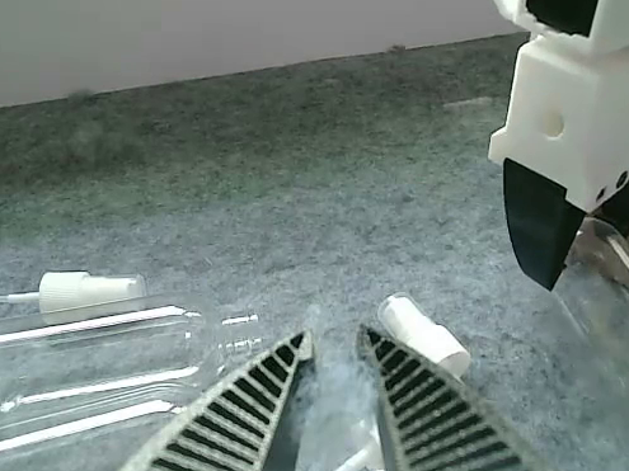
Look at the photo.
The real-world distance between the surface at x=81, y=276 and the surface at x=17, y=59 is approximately 223mm.
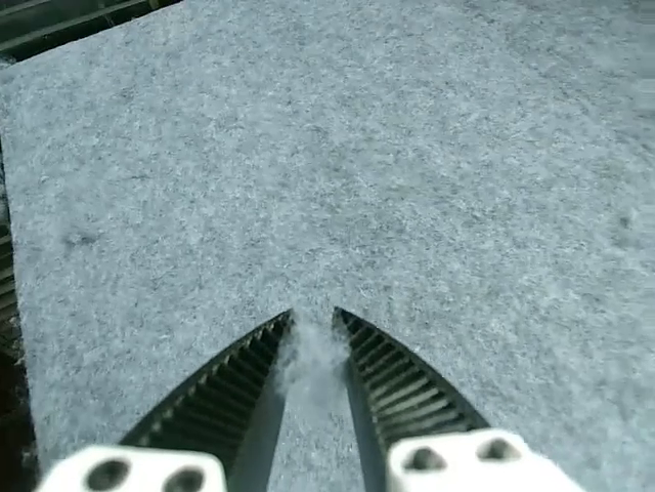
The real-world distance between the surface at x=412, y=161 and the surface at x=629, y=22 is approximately 161mm.
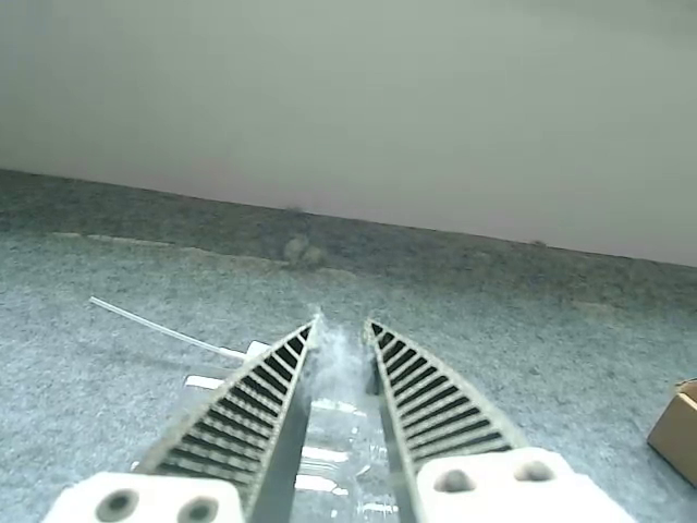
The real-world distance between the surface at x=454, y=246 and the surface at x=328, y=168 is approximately 140mm.
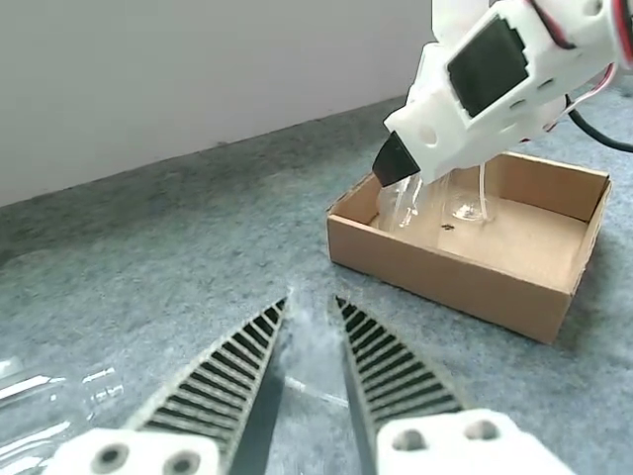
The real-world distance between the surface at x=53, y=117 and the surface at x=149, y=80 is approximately 89mm.
